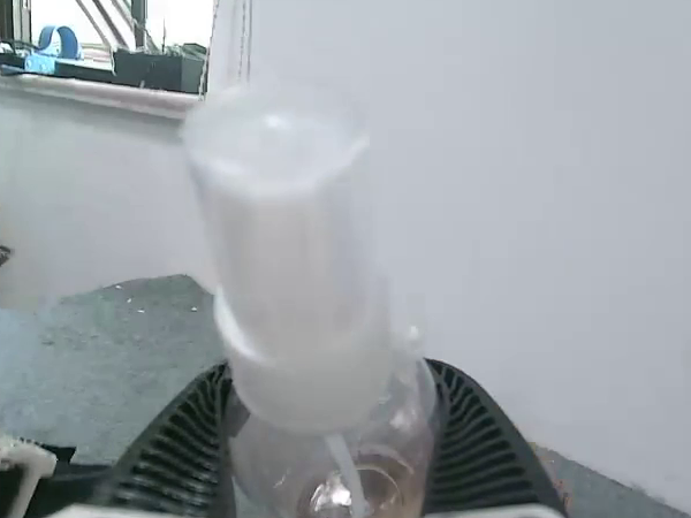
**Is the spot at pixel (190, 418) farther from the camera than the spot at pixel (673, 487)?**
Nope.

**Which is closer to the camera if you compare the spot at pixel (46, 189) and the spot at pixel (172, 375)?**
The spot at pixel (172, 375).

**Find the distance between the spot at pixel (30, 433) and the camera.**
19.7 inches.

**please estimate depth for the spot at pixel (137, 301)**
31.3 inches.

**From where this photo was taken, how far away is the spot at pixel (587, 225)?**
20.5 inches.

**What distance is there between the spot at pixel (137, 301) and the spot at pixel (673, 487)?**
28.4 inches.

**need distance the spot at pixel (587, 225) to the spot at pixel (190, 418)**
19.9 inches.

